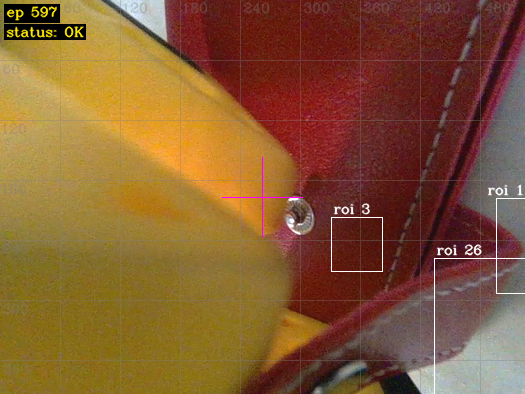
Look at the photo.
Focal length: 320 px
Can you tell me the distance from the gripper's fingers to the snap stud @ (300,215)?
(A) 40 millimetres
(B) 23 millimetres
A
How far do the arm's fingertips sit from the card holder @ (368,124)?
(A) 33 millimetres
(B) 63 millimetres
B
